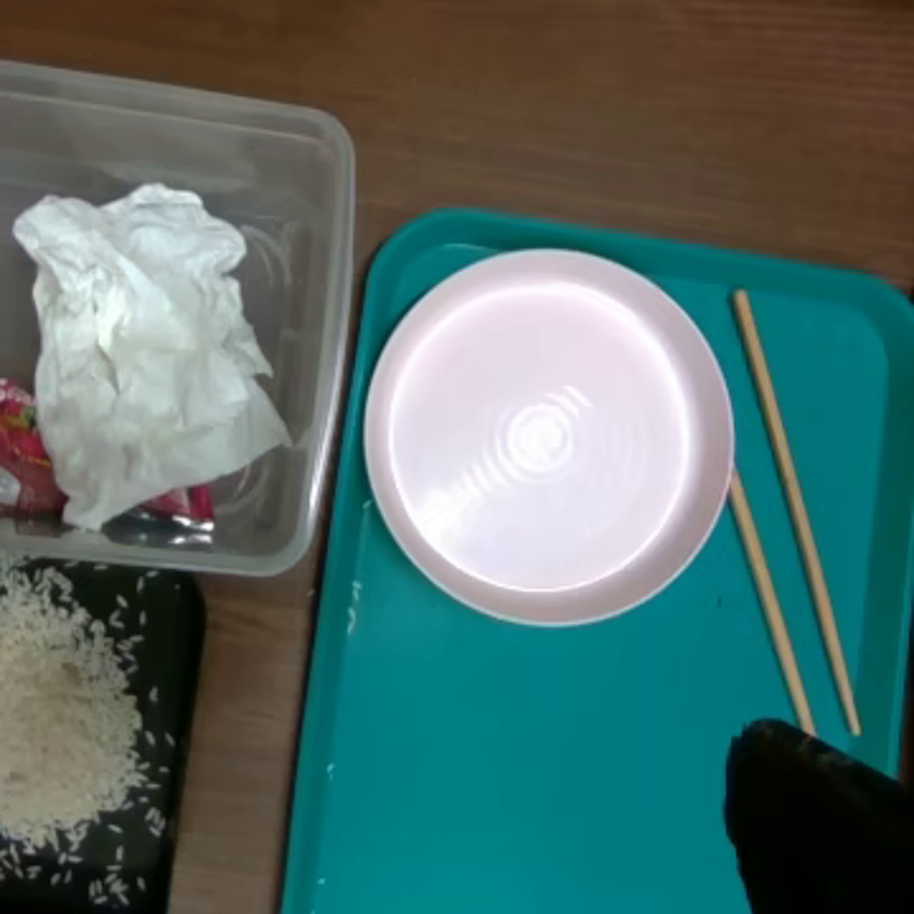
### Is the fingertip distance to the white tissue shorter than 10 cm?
No

